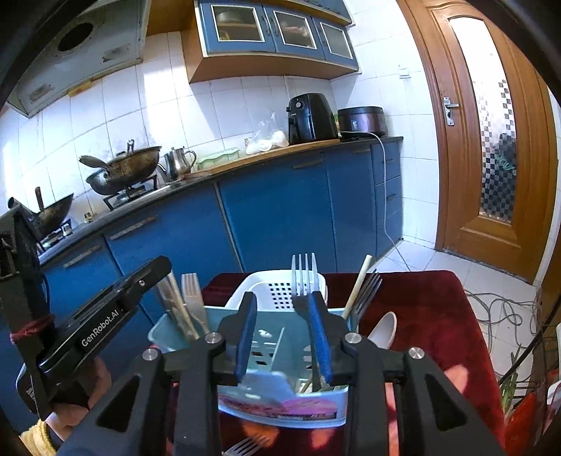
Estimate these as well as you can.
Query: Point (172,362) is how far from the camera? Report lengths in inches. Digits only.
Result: 2.7
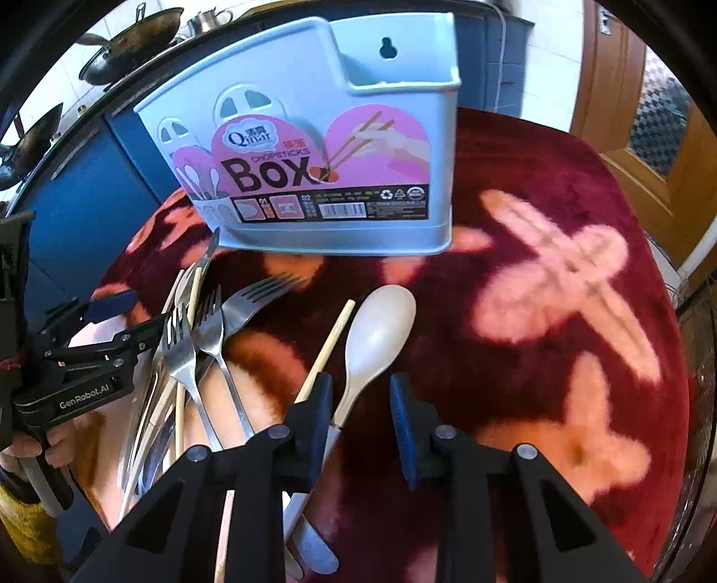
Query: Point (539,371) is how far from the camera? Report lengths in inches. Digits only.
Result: 4.4
